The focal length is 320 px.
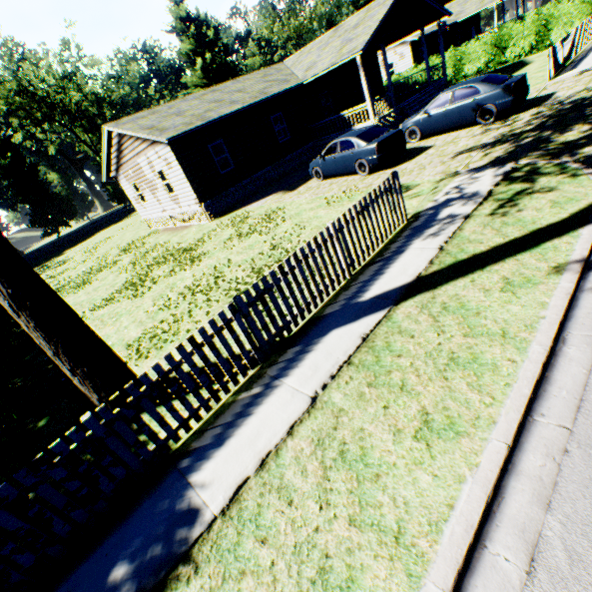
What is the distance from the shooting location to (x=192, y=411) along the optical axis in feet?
15.3

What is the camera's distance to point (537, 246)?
17.2ft

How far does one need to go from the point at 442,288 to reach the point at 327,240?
7.36ft

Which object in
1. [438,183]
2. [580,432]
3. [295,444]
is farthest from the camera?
[438,183]

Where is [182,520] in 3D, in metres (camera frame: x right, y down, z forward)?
(-1.29, 2.53, 3.51)

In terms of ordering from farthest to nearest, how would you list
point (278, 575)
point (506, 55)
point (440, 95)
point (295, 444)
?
point (506, 55)
point (440, 95)
point (295, 444)
point (278, 575)

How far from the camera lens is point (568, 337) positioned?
381 centimetres

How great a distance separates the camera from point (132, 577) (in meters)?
3.19

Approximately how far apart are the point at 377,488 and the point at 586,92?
1493 cm

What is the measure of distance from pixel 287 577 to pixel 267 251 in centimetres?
840

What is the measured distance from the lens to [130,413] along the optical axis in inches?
160

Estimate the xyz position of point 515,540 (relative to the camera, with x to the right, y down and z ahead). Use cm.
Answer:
(171, 191, 250)

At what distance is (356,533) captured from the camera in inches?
111

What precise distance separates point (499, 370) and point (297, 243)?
7084 millimetres

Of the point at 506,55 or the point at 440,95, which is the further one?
the point at 506,55

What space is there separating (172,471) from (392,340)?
11.5 ft

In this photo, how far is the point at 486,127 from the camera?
12.6 metres

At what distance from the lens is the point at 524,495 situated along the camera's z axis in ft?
8.92

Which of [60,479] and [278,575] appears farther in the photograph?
[60,479]

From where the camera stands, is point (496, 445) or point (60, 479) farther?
point (60, 479)

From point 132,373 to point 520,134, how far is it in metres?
12.8

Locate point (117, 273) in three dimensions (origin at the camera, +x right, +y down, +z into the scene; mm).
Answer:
(-9370, -1192, 16473)

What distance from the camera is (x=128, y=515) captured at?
12.5 feet
